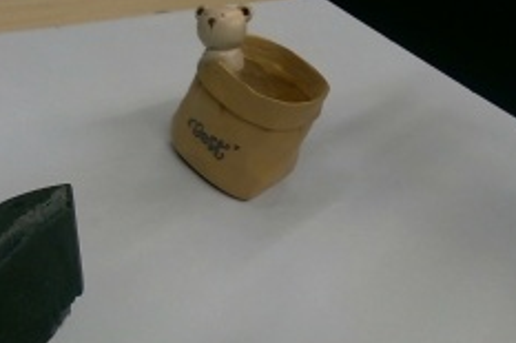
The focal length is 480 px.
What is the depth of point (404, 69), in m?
0.564
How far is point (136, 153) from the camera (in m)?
0.305
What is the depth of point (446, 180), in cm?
41.2
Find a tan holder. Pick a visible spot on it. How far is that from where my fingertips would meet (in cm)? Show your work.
Where the fingertips would meet: pixel (311, 202), depth ≈ 11.4 cm
Tan holder: pixel (249, 109), depth ≈ 26.4 cm
Forward = object depth - fingertip depth = 26.4 - 11.4 = 15.0 cm
Right of the fingertips ≈ -2.1 cm
Down from the fingertips ≈ -4.1 cm
Total distance = √(forward² + right² + down²) = √(15.0² + (-2.1)² + (-4.1)²) = 15.7 cm
